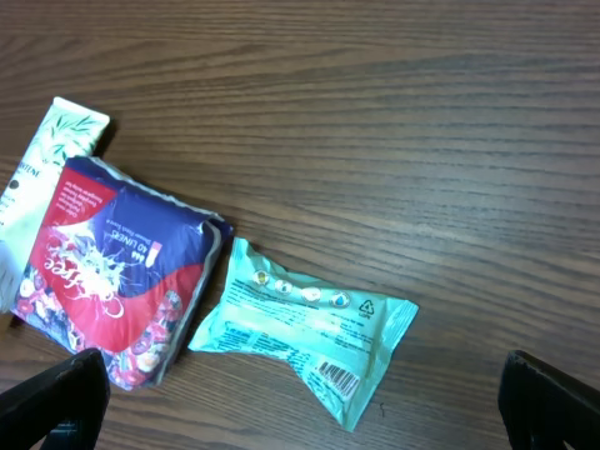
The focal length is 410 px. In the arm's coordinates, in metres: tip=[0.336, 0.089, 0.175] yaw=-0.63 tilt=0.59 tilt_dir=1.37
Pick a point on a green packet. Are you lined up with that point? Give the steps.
Green packet: at (289, 318)
Spot straight below the gripper: (373, 307)
Offset right in the image ≈ -0.051 m
Offset up in the image ≈ -0.008 m
Image right, in the arm's axes = (cos(yaw), sin(yaw)) = (cos(-0.63), sin(-0.63)) = (0.808, -0.589)
Image up, in the arm's axes = (-sin(yaw), cos(yaw)) = (0.589, 0.808)
Move = offset right × image right + offset up × image up = -0.051 × (0.808, -0.589) + (-0.008) × (0.589, 0.808) = (-0.046, 0.024) m
Target = tip + move = (0.336, 0.089) + (-0.046, 0.024) = (0.290, 0.113) m
Distance to move = √((-0.046)² + 0.024²) = 0.052 m
Lined up (within 0.02 m)? 0.052 ≥ 0.02, so no
